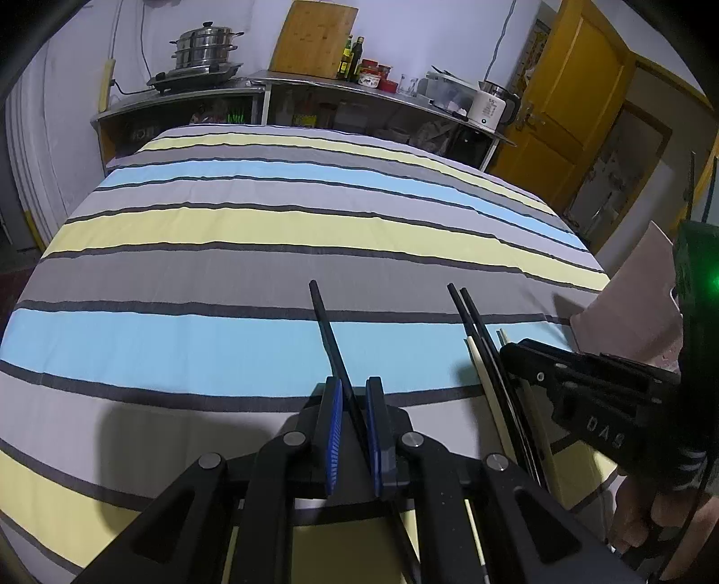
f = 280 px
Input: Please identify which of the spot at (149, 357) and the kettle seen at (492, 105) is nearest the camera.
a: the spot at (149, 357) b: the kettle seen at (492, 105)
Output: a: the spot at (149, 357)
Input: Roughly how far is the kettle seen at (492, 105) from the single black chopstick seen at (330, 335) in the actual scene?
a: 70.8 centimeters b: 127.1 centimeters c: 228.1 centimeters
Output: b: 127.1 centimeters
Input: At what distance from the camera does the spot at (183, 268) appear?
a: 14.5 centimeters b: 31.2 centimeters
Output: a: 14.5 centimeters
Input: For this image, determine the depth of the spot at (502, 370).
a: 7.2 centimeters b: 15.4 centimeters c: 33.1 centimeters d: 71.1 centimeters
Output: b: 15.4 centimeters
